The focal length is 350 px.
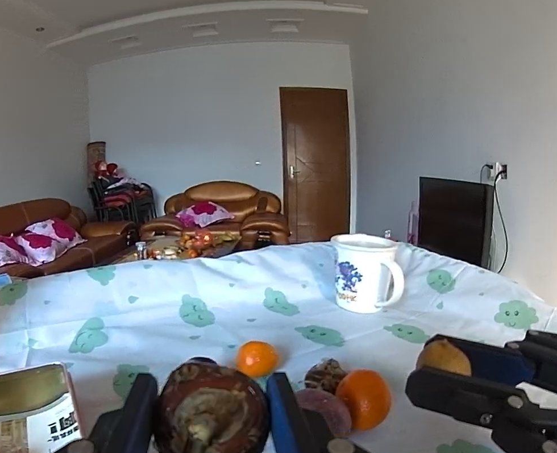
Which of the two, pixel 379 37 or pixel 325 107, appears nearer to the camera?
pixel 379 37

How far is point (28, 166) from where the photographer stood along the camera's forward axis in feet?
9.674

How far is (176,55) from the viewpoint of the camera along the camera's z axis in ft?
13.766

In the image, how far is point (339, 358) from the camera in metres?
0.343

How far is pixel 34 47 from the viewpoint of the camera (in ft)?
9.507

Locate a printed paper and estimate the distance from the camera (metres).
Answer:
(4, 431), 0.177 metres

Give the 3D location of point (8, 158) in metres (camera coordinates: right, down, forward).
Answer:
(-2.555, -0.823, 2.616)

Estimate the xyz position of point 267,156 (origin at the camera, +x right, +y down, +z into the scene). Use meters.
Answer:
(-0.120, -0.897, 4.408)

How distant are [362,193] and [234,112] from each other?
189.1 centimetres

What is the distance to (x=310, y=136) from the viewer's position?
4.430 metres

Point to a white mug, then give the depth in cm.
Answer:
(364, 272), 46.2 cm

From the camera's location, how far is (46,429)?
19.3 cm

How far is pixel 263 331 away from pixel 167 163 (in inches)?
169.08

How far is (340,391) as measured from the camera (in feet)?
0.785

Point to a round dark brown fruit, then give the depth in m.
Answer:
(212,426), 0.085 m

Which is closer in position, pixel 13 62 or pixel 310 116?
pixel 13 62

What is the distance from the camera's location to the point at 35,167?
306.8 centimetres

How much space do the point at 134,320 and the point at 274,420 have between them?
366mm

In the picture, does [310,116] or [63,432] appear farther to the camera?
[310,116]

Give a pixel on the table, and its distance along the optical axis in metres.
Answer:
(477,452), 0.197 metres

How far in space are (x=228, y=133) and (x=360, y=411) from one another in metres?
4.387
